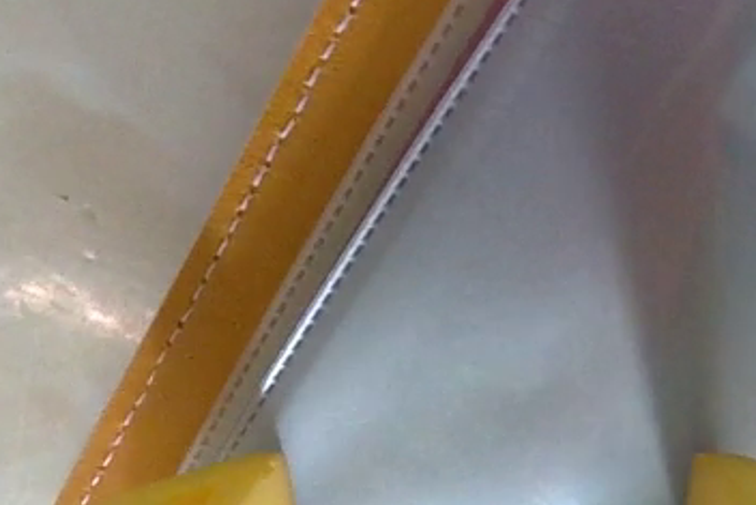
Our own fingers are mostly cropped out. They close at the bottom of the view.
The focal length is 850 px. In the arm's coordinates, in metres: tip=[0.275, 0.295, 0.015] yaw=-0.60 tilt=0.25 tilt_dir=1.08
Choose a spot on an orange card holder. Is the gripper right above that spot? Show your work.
Orange card holder: at (336, 41)
Spot straight below the gripper: (491, 494)
Gap right in the picture ≈ -0.016 m
Gap up in the picture ≈ 0.050 m
Picture right, in the arm's axes = (cos(yaw), sin(yaw)) = (cos(-0.60), sin(-0.60)) = (0.825, -0.565)
Picture up, in the arm's axes = (-sin(yaw), cos(yaw)) = (0.565, 0.825)
Move = gap right × picture right + gap up × picture up = -0.016 × (0.825, -0.565) + 0.050 × (0.565, 0.825) = (0.015, 0.050) m
Target = tip + move = (0.275, 0.295) + (0.015, 0.050) = (0.290, 0.345) m
Distance to move = √(0.015² + 0.050²) = 0.052 m
Lined up (within 0.02 m)? 0.052 ≥ 0.02, so no
